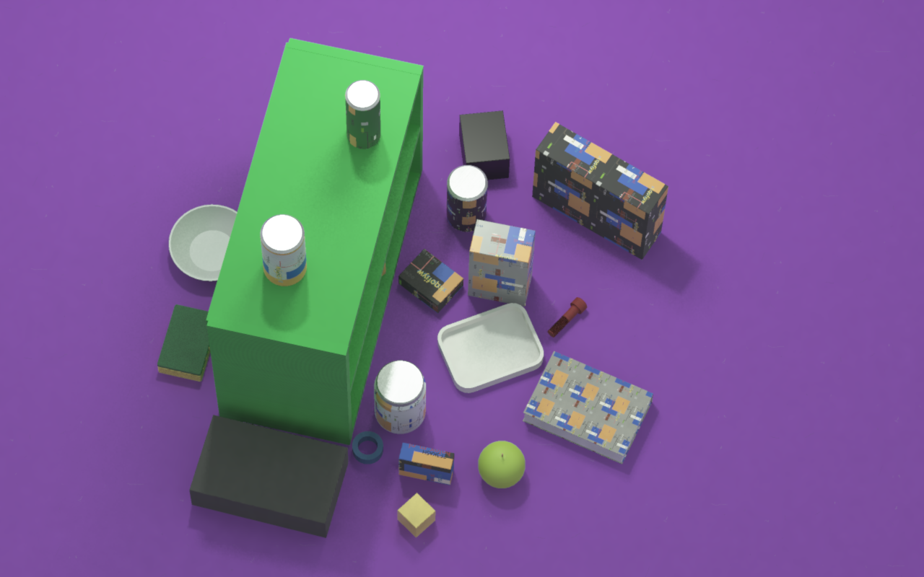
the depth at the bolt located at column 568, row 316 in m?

5.28

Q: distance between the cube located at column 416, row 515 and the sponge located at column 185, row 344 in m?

0.48

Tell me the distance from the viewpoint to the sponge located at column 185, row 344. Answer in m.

5.24

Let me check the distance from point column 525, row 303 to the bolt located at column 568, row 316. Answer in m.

0.08

